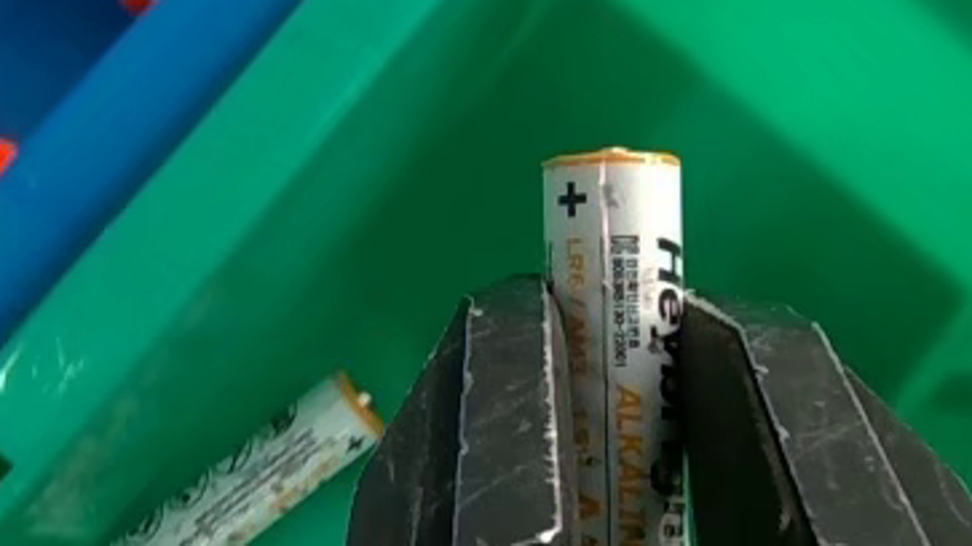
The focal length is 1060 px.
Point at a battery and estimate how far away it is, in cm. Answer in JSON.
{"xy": [330, 426], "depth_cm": 17.5}
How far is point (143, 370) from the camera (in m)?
0.11
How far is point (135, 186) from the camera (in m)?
0.11
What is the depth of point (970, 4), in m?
0.12
